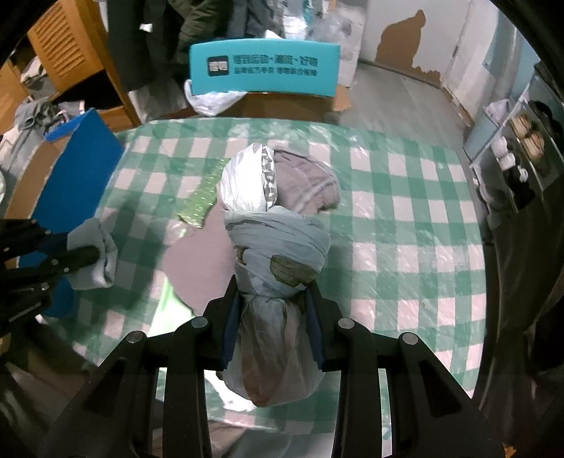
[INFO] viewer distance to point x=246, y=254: 0.102 m
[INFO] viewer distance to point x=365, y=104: 0.889 m
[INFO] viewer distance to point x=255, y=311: 0.097 m
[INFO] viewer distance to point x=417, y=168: 0.268 m
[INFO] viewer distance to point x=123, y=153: 0.306 m
